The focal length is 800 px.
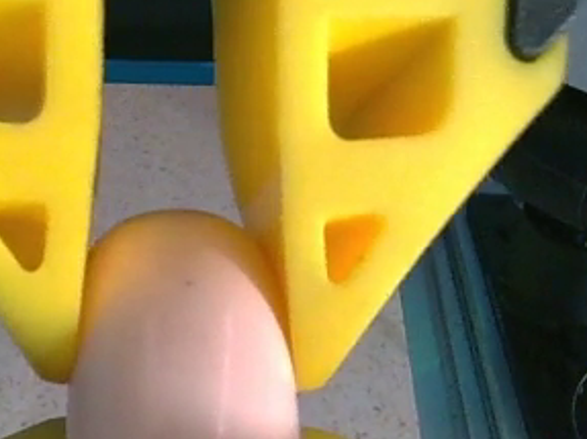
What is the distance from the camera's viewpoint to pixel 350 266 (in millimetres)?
70

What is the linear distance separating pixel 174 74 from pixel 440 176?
66.2 centimetres

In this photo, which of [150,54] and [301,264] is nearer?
[301,264]

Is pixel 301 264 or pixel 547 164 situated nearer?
pixel 301 264

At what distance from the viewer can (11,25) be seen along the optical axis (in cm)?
6.1

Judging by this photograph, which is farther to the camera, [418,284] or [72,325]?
[418,284]

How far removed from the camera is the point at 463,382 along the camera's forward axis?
434mm

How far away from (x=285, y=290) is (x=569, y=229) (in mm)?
379

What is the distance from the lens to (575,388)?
41.0 centimetres

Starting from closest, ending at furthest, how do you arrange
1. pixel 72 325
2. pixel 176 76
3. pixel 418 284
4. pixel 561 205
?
pixel 72 325 < pixel 561 205 < pixel 418 284 < pixel 176 76

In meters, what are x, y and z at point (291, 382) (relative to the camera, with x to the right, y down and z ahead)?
(0.000, 0.013, 0.066)

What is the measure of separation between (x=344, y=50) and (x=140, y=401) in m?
0.034

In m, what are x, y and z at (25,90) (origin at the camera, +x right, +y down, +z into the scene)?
(-0.025, -0.012, 0.071)

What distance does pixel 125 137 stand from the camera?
0.600 meters

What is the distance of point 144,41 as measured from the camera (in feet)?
2.330

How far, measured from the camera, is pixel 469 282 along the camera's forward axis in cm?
49.1

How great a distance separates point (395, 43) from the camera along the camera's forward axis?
0.070 metres

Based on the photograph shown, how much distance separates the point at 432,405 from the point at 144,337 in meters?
0.378

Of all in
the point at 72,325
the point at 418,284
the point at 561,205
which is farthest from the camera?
the point at 418,284

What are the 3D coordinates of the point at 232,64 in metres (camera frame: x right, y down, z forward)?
(-0.006, -0.016, 0.080)

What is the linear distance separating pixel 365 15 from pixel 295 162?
0.013 metres

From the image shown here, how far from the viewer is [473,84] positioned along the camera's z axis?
6.8 cm
